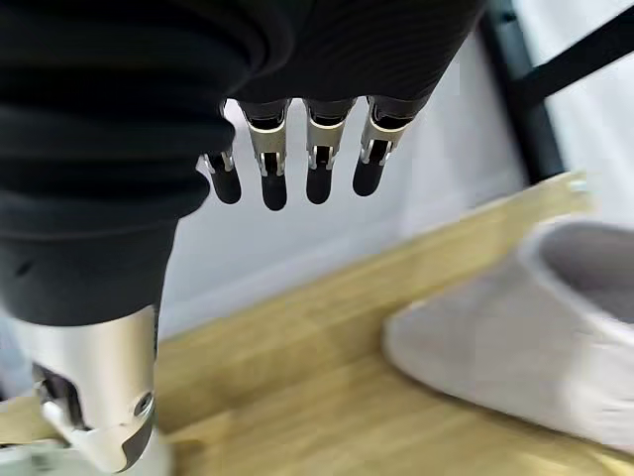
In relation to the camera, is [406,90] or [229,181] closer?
[406,90]

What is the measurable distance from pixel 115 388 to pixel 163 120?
0.202ft

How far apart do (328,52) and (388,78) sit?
1.9cm

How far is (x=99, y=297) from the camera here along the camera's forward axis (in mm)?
61

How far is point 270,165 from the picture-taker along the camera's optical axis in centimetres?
15.9

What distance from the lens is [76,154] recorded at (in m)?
0.046

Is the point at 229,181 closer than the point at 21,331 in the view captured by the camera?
No

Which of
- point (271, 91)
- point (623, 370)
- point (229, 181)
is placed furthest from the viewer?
point (229, 181)

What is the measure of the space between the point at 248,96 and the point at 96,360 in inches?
2.76

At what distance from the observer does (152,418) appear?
0.087 m

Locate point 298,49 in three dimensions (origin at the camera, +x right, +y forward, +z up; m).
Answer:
(-0.001, 0.064, 0.041)

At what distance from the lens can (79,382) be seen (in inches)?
2.72

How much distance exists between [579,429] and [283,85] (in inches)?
6.80

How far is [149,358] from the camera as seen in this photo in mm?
78

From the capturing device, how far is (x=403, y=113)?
0.341 feet

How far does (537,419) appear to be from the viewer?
141 mm

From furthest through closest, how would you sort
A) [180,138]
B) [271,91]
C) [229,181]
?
[229,181]
[271,91]
[180,138]

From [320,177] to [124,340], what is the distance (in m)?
0.128

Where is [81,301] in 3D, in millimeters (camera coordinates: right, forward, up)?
(-42, 60, -9)

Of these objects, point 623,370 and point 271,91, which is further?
point 623,370

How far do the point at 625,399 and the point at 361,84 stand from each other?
146mm

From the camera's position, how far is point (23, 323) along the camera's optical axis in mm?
60

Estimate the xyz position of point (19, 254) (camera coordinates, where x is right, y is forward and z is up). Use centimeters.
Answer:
(-4.8, 5.3, 0.0)
